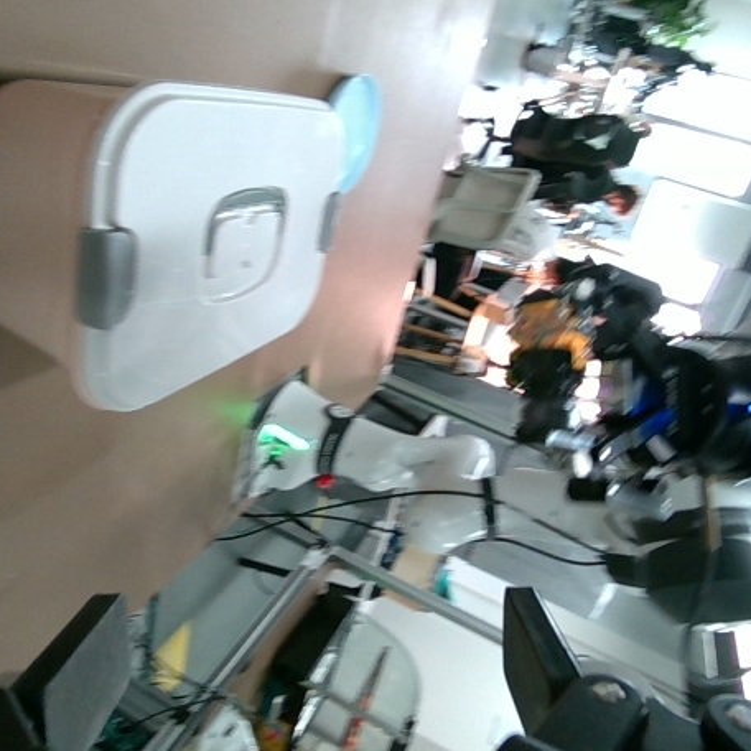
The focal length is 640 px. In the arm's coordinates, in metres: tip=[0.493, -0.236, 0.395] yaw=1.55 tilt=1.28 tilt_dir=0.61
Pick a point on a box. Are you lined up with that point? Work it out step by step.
Box: pixel (167, 158)
Where the gripper would land if lowered vertically: left of the image
Offset right in the image ≈ 0.217 m
Offset up in the image ≈ -0.094 m
Image right, in the arm's axes = (cos(yaw), sin(yaw)) = (cos(1.55), sin(1.55)) = (0.021, 1.000)
Image up, in the arm's axes = (-sin(yaw), cos(yaw)) = (-1.000, 0.021)
Move = offset right × image right + offset up × image up = 0.217 × (0.021, 1.000) + (-0.094) × (-1.000, 0.021) = (0.099, 0.215) m
New position = tip + move = (0.493, -0.236) + (0.099, 0.215) = (0.592, -0.021) m
Distance to move = √(0.099² + 0.215²) = 0.237 m
Lined up (within 0.02 m)? 0.237 ≥ 0.02, so no
